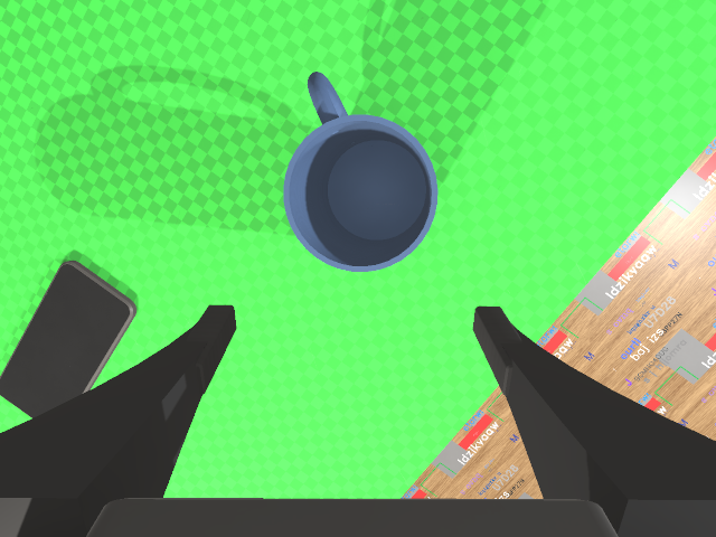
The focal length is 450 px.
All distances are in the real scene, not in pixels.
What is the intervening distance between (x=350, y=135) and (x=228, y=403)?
0.816 ft

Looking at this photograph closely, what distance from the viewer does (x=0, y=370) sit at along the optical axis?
0.41 meters

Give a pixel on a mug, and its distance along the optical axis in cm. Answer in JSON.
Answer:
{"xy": [358, 187], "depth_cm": 33.6}

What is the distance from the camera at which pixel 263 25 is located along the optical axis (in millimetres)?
326

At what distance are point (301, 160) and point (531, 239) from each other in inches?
7.32

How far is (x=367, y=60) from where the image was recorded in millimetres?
322

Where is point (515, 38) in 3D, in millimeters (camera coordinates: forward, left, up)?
(308, -107, 156)

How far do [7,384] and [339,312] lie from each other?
0.31 m

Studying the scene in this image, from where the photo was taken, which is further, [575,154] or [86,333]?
[86,333]

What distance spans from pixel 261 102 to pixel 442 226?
0.16 meters

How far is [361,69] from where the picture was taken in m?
0.32

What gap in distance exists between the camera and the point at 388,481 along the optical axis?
38.3cm

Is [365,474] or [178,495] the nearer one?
[365,474]

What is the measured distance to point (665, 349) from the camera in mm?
947

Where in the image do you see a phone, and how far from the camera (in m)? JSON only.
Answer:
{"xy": [66, 340], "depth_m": 0.386}

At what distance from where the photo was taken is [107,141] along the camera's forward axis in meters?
0.36

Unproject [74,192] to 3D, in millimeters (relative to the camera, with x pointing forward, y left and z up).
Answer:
(368, 230, 61)

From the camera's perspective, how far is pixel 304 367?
1.222 ft
